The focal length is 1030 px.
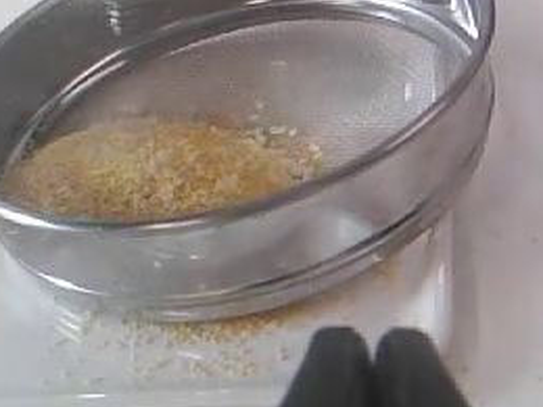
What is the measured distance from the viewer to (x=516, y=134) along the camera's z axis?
0.404m

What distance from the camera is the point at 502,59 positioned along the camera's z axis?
1.453 ft

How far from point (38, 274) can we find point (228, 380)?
0.076m

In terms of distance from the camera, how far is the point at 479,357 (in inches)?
12.76

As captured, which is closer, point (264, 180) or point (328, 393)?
point (328, 393)

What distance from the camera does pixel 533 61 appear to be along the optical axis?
43.7 centimetres

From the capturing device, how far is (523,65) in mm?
437

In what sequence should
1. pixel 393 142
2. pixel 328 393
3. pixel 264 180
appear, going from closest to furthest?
pixel 328 393 < pixel 393 142 < pixel 264 180

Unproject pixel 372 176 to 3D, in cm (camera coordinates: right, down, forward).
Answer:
(3.1, -0.8, 31.9)

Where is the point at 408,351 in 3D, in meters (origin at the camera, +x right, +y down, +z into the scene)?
(0.015, 0.016, 0.110)

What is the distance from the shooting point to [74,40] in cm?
45.9

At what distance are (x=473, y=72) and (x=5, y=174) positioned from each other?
190 millimetres

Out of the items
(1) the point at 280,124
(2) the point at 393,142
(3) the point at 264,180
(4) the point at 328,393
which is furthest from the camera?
(1) the point at 280,124

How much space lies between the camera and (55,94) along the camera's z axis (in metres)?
0.456

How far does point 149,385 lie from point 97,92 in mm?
170

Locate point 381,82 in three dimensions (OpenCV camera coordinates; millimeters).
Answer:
(47, -52, 439)

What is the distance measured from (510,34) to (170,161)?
16.8cm

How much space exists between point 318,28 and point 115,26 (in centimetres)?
9.3

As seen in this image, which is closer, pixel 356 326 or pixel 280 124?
pixel 356 326

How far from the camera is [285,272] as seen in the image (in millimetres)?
332

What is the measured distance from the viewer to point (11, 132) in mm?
429

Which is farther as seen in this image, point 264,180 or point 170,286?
point 264,180
